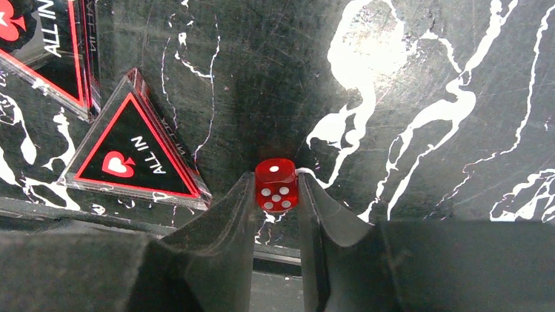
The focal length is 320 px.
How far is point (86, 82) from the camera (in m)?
0.124
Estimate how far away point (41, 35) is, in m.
0.114
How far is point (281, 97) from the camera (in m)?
0.131
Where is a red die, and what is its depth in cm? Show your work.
Location: (276, 175)
Endpoints: (275, 158), (277, 212)
Size in the image = sqrt((277 - 275)^2 + (212 - 158)^2) = 54 px
True size ≈ 2.4 cm
Distance = focal length * true size / size in the image = 320 * 2.4 / 54 = 14.2 cm
